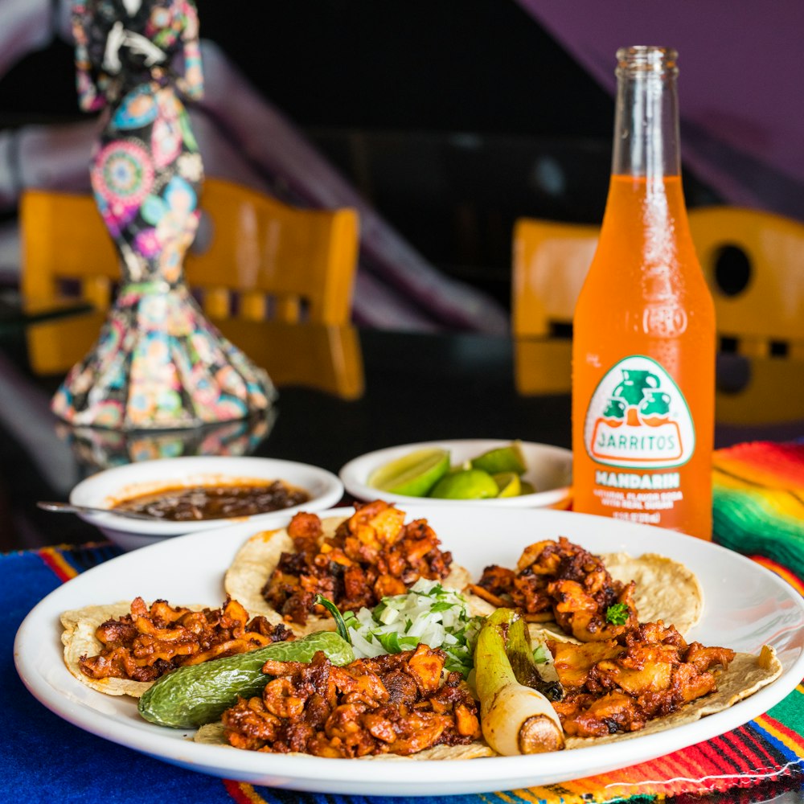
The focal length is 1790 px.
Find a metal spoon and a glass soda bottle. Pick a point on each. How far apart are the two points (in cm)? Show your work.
Metal spoon: pixel (92, 510), depth ≈ 78.9 cm
Glass soda bottle: pixel (645, 328), depth ≈ 76.8 cm
Offset across the image ≈ 25.4 cm
Depth offset = 78.9 - 76.8 = 2.1 cm
Straight-line distance = √(offset across the image² + depth offset²) = √(25.4² + 2.1²) = 25.5 cm
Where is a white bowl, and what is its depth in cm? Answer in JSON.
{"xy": [193, 475], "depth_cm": 87.9}
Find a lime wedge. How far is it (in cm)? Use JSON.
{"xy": [412, 473], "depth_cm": 84.3}
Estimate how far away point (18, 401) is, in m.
1.124
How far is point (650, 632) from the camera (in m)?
0.626
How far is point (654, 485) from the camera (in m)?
0.749
